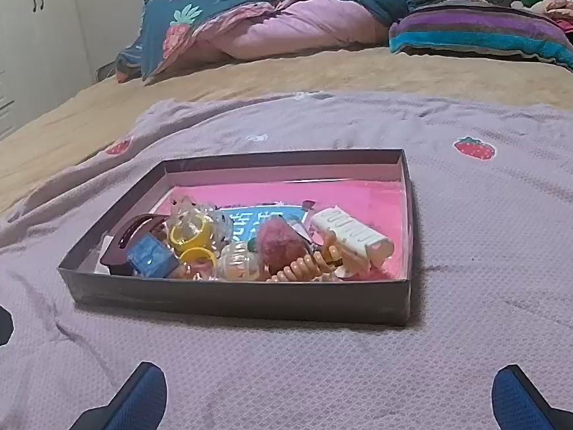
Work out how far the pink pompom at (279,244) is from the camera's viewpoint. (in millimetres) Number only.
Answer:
294
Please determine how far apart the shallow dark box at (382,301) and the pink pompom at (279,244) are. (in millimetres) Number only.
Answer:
85
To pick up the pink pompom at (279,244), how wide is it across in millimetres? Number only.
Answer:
31
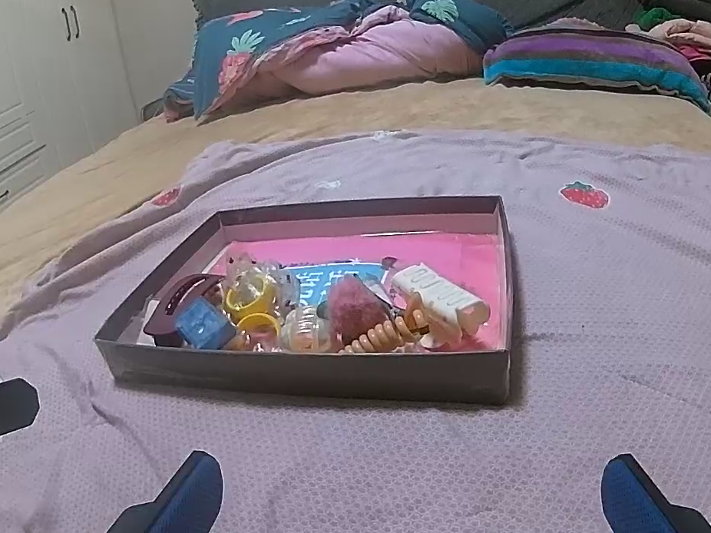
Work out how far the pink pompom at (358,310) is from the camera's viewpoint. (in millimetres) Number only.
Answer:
290
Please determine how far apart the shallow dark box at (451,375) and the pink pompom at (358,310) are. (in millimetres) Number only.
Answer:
71
